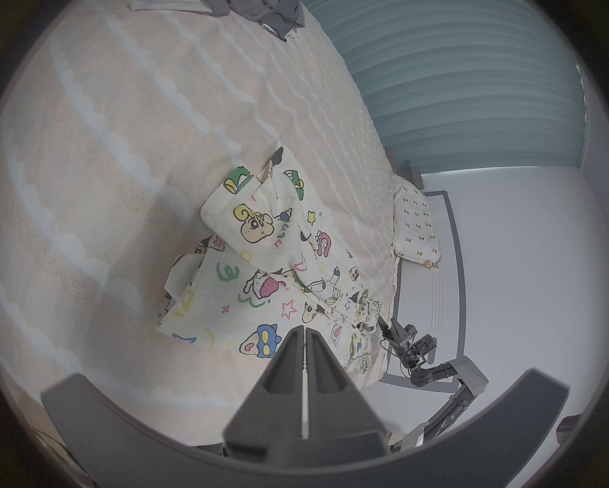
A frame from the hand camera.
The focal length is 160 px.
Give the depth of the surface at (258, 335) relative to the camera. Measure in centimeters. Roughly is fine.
15 centimetres
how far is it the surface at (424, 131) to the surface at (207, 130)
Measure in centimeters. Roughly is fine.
168 centimetres
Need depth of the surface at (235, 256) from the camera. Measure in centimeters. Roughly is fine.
13 centimetres
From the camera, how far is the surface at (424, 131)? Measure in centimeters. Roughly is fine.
104 centimetres
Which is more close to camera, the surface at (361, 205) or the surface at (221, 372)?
the surface at (221, 372)
